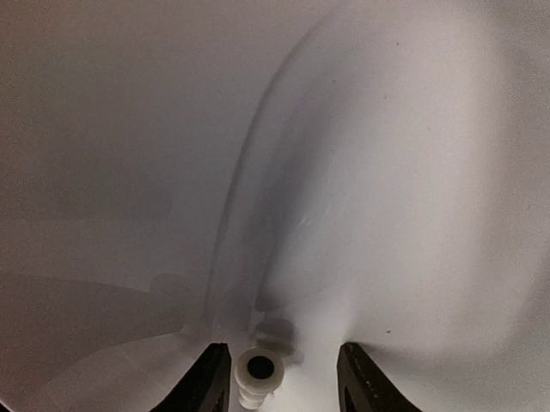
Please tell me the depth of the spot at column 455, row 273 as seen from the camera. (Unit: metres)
0.067 m
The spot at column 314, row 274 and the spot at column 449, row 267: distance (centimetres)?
3.9 cm
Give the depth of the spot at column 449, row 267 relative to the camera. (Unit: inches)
2.7 in
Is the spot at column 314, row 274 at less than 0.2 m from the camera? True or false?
true
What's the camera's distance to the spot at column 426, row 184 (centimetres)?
6.2 cm
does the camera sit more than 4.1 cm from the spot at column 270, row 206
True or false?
true
